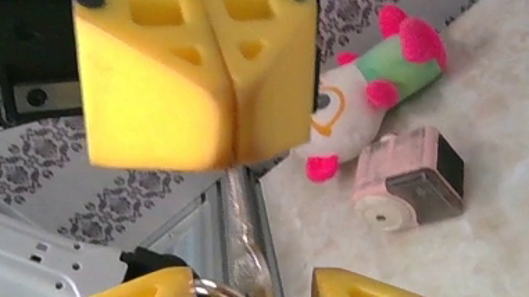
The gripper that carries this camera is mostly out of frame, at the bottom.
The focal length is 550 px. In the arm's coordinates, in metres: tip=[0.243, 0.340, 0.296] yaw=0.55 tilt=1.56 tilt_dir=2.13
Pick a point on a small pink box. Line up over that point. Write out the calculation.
Small pink box: at (408, 176)
Going straight down, the gripper lands: below the image
Error right in the image ≈ -0.024 m
Error up in the image ≈ 0.284 m
Image right, in the arm's axes = (cos(yaw), sin(yaw)) = (cos(0.55), sin(0.55)) = (0.853, 0.523)
Image up, in the arm's axes = (-sin(yaw), cos(yaw)) = (-0.523, 0.853)
Move = error right · image right + error up · image up = -0.024 · (0.853, 0.523) + 0.284 · (-0.523, 0.853) = (-0.169, 0.230) m
New position = tip + move = (0.243, 0.340) + (-0.169, 0.230) = (0.074, 0.570) m
Distance to move = √((-0.169)² + 0.230²) = 0.285 m
Lined up to begin with (within 0.02 m)? 0.285 ≥ 0.02, so no
